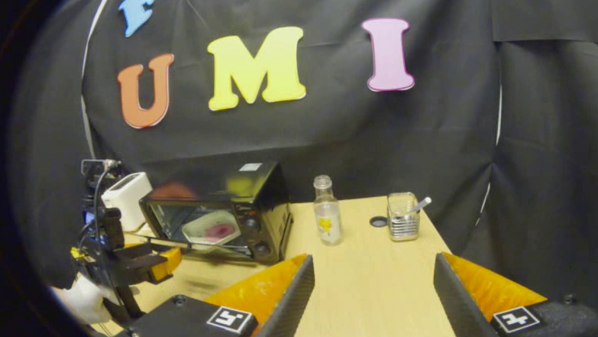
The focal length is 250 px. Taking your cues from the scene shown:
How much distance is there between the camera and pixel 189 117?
805 millimetres

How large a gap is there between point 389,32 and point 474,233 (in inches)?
40.05

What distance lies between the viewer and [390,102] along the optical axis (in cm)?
71.6

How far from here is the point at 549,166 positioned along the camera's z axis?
17.21 inches

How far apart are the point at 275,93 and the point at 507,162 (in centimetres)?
87.8

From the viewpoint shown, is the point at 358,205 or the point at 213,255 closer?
the point at 213,255

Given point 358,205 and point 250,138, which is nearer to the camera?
point 358,205

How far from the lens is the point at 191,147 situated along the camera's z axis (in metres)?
0.842

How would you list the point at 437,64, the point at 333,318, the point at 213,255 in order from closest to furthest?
the point at 333,318 → the point at 213,255 → the point at 437,64

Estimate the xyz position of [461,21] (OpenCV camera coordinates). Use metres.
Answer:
(0.522, -0.606, 0.563)

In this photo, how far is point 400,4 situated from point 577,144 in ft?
2.497

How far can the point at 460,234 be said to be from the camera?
0.864 metres

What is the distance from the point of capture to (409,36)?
0.626 meters

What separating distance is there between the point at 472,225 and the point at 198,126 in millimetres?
1205

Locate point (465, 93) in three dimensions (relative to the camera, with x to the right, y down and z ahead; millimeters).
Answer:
(560, -305, 661)

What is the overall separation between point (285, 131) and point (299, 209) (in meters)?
0.289

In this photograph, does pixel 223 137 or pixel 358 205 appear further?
pixel 223 137

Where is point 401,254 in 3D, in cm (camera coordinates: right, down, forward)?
(21.5, 22.1, 47.2)

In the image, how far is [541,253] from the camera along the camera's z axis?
0.461m

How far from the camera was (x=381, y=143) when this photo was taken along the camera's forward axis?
76.7cm

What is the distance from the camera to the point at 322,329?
1.088 feet

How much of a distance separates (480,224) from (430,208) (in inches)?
11.99

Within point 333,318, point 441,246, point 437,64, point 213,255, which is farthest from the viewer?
point 437,64
